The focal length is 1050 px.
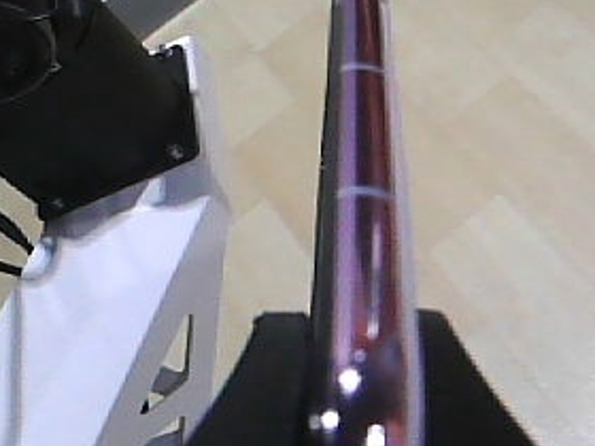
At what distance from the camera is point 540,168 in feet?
4.43

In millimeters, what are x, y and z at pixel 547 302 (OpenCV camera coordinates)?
(301, 96, 1262)

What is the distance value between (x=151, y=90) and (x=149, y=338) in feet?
0.42

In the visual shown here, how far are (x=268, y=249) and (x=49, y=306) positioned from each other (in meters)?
0.90

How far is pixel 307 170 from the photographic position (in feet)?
4.88

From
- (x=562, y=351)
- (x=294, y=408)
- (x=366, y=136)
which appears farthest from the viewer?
(x=562, y=351)

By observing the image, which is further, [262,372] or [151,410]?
[151,410]

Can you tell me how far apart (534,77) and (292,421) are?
138.0 cm

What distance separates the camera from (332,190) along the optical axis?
0.439 feet

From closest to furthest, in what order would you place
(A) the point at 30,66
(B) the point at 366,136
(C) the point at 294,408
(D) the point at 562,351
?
(C) the point at 294,408, (B) the point at 366,136, (A) the point at 30,66, (D) the point at 562,351

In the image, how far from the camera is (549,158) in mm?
1353

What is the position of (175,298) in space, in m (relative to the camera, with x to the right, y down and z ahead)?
(-0.061, 0.038, 0.549)

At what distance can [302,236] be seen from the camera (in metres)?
1.44

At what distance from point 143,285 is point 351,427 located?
17.91 inches

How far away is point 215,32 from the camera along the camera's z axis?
1.70m

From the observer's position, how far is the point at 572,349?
4.018 ft

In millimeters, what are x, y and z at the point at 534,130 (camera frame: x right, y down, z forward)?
(317, -121, 1380)

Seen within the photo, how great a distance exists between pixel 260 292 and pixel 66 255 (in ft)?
2.83

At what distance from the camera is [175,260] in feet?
1.79

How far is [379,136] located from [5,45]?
12.78 inches

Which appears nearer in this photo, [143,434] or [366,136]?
[366,136]

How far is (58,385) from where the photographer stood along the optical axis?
0.55 m

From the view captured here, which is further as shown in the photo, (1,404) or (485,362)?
(485,362)
